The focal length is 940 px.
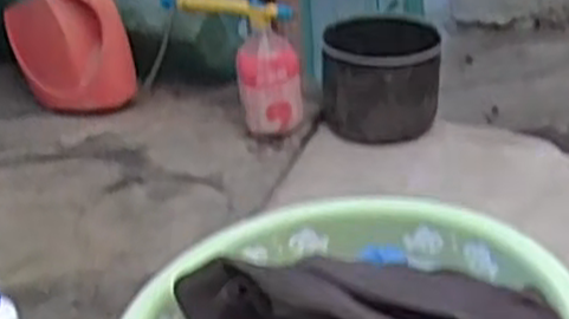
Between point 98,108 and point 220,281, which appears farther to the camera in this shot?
point 98,108

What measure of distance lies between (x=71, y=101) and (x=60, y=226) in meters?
0.29

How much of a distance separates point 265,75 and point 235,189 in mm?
172

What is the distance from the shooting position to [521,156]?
1.42 m

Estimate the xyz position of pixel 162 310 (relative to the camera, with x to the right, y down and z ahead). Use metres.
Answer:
(-0.096, 0.118, 0.745)

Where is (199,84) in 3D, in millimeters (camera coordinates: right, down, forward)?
(-140, -124, 1544)

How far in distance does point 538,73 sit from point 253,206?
963 mm

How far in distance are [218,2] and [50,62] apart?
31.2 centimetres

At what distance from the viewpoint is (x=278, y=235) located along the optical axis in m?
0.84

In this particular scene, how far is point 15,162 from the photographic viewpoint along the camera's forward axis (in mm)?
1347

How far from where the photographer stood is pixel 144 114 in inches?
58.25

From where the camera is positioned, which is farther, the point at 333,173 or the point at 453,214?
the point at 333,173

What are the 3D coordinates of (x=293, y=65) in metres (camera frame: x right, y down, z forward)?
(0.014, -0.140, 1.390)

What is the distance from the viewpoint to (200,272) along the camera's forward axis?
28.35 inches

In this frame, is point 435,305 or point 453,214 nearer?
point 435,305

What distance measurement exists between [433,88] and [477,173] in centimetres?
15.9

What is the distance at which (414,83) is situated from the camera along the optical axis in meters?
1.41

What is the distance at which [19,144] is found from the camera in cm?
145.9

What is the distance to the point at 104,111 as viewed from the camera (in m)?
1.46

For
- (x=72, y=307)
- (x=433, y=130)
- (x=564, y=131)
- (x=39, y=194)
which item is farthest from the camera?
(x=564, y=131)

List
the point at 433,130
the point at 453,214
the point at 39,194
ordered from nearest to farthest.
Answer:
the point at 453,214 → the point at 39,194 → the point at 433,130

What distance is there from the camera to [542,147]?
4.794 feet

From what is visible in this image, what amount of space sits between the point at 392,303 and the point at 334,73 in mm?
763
